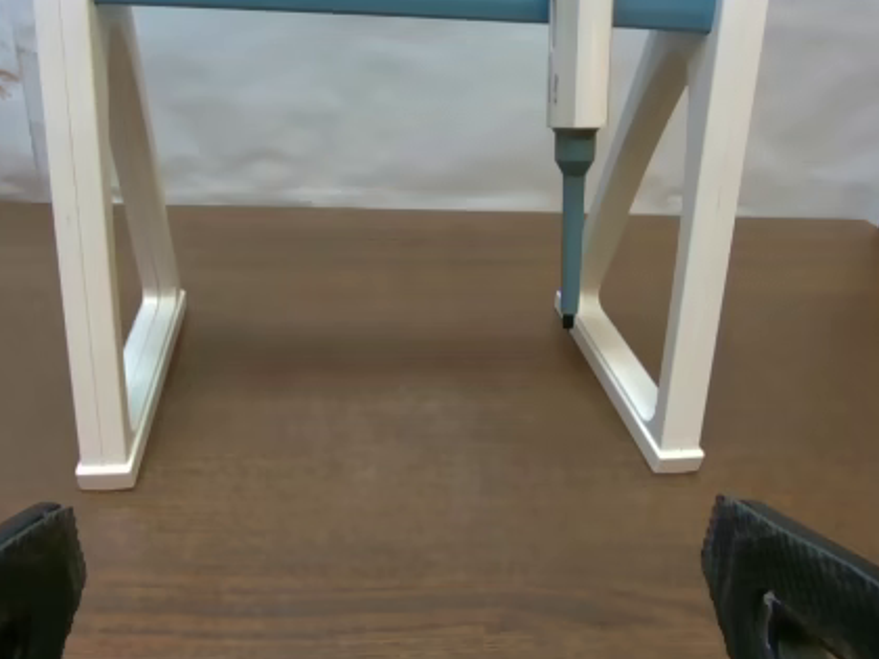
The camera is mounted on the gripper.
Q1. How far off is the pipette at pixel (572, 128) from the hand's fingertips (m)? Round it.
A1. Measured from the fingertips, the pipette at pixel (572, 128) is 0.22 metres away.

